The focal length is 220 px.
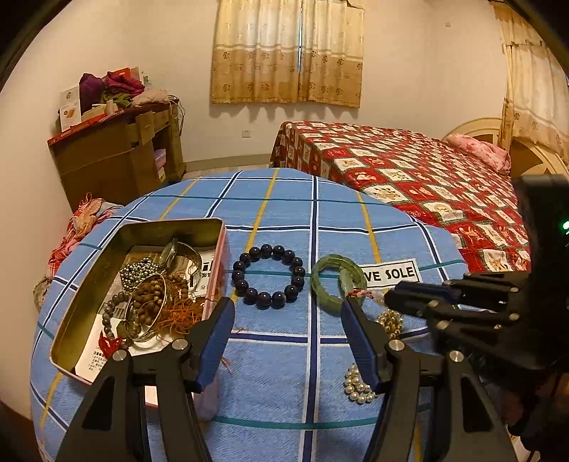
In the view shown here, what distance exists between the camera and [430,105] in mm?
1780

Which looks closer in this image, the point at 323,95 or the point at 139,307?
the point at 139,307

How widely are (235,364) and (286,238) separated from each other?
6.53 inches

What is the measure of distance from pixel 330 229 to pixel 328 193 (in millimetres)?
102

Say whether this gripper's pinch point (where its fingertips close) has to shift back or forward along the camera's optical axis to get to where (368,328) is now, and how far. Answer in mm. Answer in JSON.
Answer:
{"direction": "back", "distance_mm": 45}

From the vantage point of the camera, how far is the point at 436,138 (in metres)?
1.879

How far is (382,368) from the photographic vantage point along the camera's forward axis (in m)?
0.064

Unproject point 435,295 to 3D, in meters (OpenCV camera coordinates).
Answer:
(0.111, 0.038, 0.133)

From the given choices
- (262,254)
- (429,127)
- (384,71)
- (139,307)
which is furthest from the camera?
(429,127)

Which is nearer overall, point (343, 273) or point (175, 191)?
point (343, 273)

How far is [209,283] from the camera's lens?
163mm

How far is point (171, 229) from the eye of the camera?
0.238m

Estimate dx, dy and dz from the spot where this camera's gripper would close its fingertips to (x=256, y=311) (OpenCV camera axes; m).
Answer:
(-0.028, 0.027, 0.067)

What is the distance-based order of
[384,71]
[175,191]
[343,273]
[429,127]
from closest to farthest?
[343,273] < [175,191] < [384,71] < [429,127]

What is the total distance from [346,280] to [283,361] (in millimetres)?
106

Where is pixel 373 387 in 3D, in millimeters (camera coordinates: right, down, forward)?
(31, 50, 61)

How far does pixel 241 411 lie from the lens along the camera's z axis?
4.87 inches

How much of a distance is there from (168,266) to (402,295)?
0.752 feet

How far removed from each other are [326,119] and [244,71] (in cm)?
98.2

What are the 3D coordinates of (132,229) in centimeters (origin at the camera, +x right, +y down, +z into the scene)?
(-19.9, -2.0, 23.1)

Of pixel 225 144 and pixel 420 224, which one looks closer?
pixel 420 224

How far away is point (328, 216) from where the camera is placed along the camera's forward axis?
31.3 cm

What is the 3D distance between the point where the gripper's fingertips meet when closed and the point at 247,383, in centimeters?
7.9

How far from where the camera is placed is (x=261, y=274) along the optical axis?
234 millimetres

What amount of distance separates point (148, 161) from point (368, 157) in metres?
1.169

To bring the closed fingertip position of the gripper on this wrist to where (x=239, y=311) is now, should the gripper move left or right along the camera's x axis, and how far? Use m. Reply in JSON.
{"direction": "left", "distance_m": 0.045}

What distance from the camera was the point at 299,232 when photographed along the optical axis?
0.935ft
